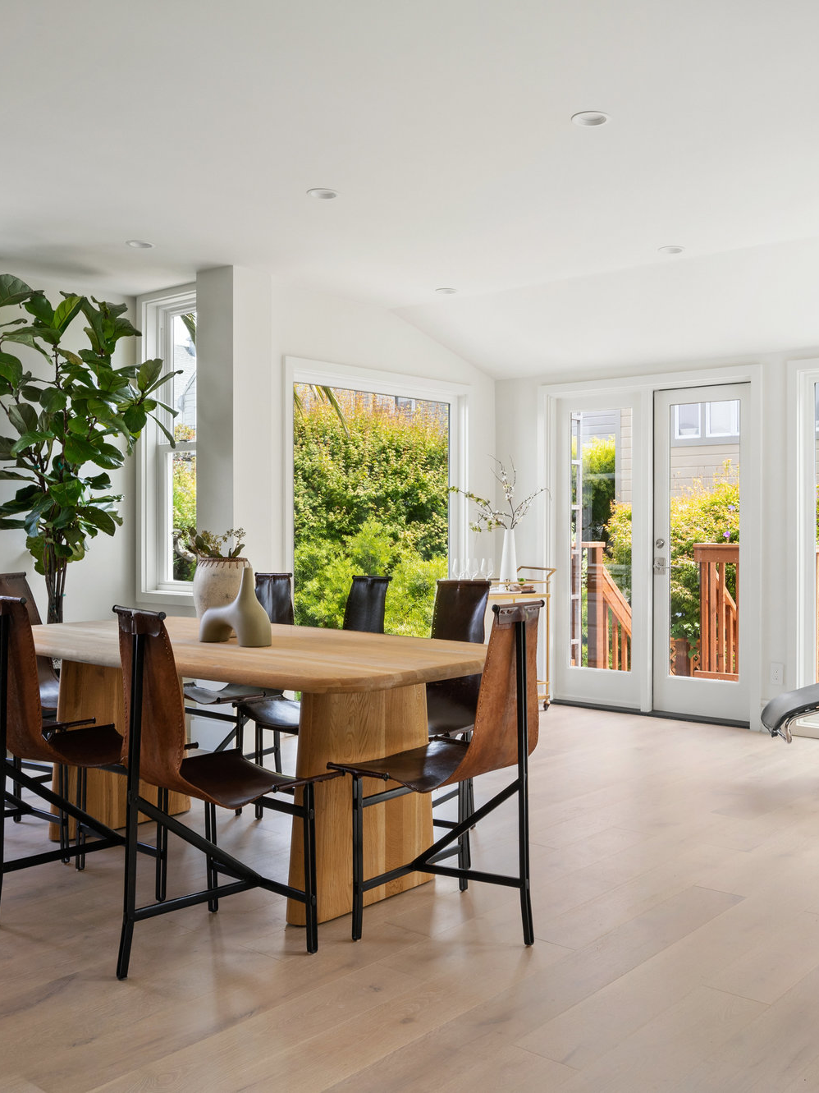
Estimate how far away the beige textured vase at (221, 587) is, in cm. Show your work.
Opposite edges: (199, 557), (199, 617)
Actual span ≈ 20.8 cm
Span in pixels = 617 − 557 = 60 px
Focal length ≈ 1020 px
Depth = focal length × actual span / span in pixels = 1020 × 20.8 / 60 = 353.6 cm
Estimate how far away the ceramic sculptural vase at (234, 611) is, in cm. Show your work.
Opposite edges: (242, 558), (242, 646)
Actual span ≈ 29.8 cm
Span in pixels = 646 − 558 = 88 px
Depth = focal length × actual span / span in pixels = 1020 × 29.8 / 88 = 345.4 cm
